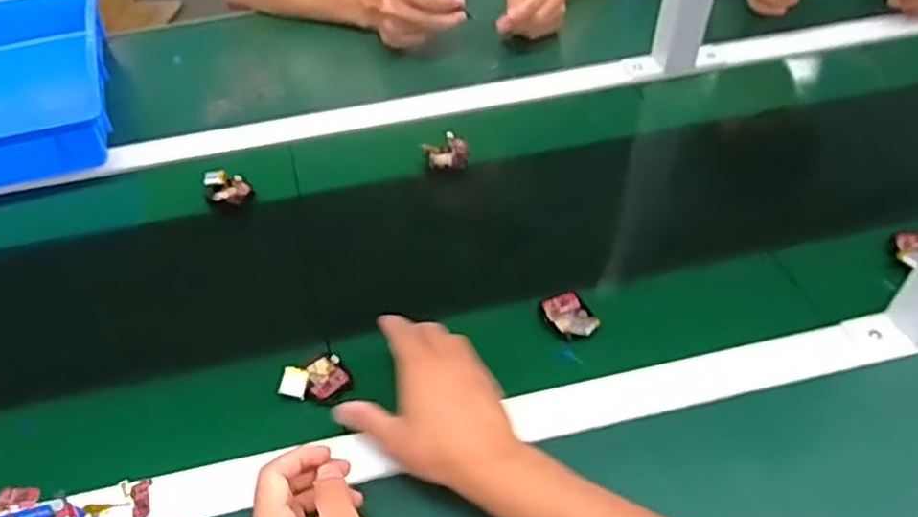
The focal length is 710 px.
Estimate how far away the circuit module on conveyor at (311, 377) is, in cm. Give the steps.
Edges: (278, 395), (350, 373)
Actual size: about 6.0 cm
Apparent size = sqrt((350 - 278)^2 + (395 - 373)^2) = 75 px
Distance from the camera = focal length * actual size / apparent size = 710 * 6.0 / 75 = 56.8 cm
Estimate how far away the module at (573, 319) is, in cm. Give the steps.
Edges: (550, 297), (586, 339)
Actual size: about 4.7 cm
Apparent size = sqrt((586 - 550)^2 + (339 - 297)^2) = 55 px
Distance from the camera = focal length * actual size / apparent size = 710 * 4.7 / 55 = 60.7 cm
